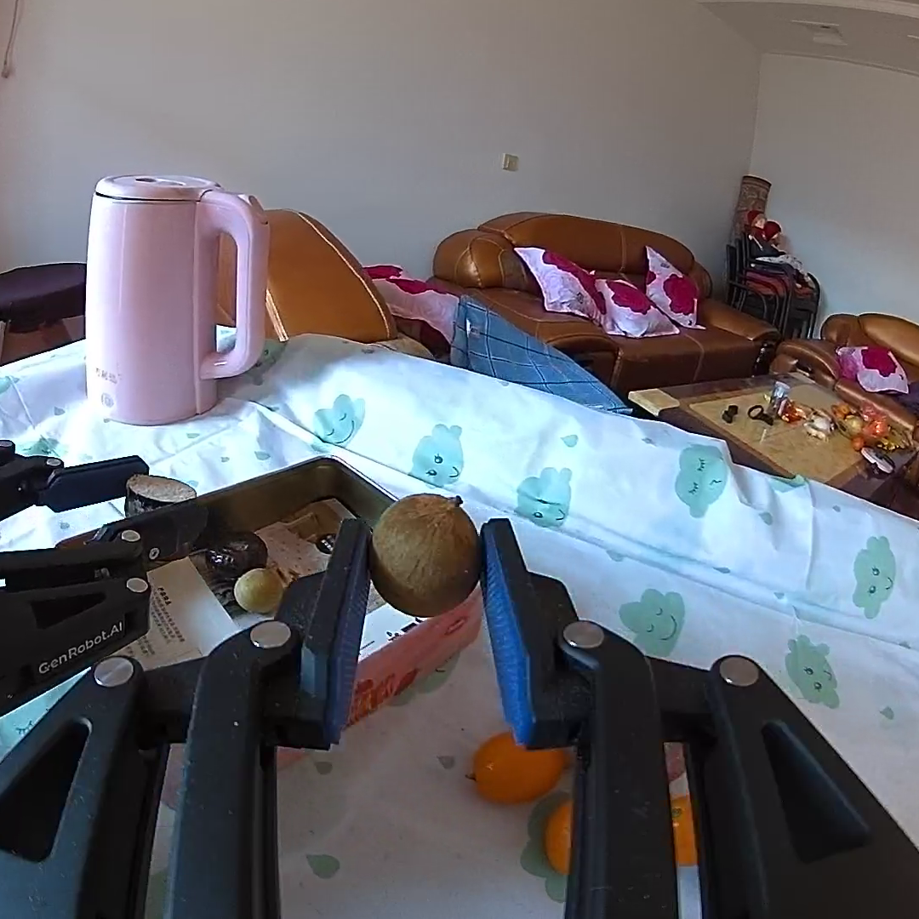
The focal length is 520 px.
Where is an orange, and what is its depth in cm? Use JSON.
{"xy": [510, 774], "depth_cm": 17.3}
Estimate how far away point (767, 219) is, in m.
3.402
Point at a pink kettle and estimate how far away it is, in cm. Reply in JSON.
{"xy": [156, 363], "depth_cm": 41.9}
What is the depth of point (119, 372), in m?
0.410
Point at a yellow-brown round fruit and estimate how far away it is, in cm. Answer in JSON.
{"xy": [425, 544], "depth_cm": 10.8}
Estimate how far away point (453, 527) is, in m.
0.110
